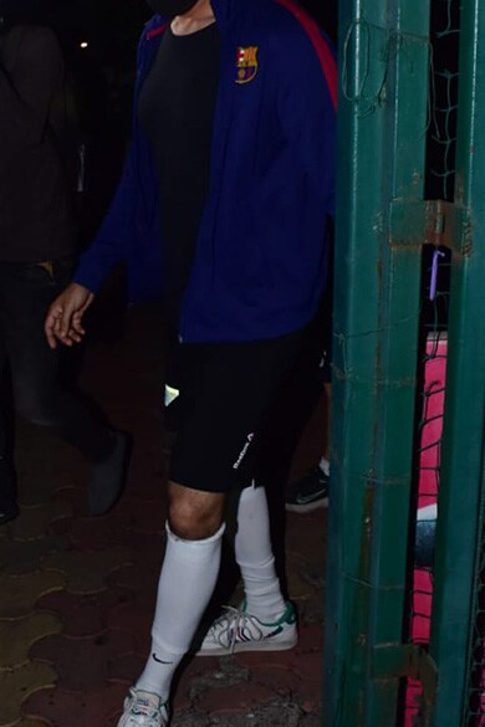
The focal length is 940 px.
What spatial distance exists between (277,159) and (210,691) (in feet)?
5.48

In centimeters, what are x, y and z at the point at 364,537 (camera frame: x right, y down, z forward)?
(28, 40, 225)

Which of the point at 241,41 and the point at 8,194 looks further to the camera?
the point at 8,194

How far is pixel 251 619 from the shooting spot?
3.21 metres

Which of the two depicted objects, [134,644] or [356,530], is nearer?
[356,530]

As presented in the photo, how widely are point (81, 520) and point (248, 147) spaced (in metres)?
2.20

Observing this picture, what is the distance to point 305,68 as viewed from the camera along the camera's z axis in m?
2.30

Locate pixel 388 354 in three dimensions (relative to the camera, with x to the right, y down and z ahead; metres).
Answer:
(0.32, -0.02, 2.10)

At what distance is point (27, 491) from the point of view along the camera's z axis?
14.1 ft

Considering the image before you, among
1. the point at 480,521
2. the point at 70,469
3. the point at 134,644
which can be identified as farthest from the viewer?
the point at 70,469

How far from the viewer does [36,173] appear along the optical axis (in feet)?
11.3

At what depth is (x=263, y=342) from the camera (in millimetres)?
2507

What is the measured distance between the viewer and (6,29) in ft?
11.1

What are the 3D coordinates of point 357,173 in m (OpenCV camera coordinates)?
(0.24, -0.40, 1.97)

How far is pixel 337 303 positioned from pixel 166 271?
76 centimetres

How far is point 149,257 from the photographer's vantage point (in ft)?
9.75

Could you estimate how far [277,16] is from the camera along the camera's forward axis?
7.73 feet

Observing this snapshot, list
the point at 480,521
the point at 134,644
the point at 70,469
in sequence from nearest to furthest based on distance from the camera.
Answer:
the point at 480,521, the point at 134,644, the point at 70,469

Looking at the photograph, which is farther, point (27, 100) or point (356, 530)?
point (27, 100)

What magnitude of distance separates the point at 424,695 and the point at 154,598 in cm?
141

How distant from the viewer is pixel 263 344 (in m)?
2.51

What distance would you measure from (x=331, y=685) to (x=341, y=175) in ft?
4.15

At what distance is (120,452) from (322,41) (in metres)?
2.22
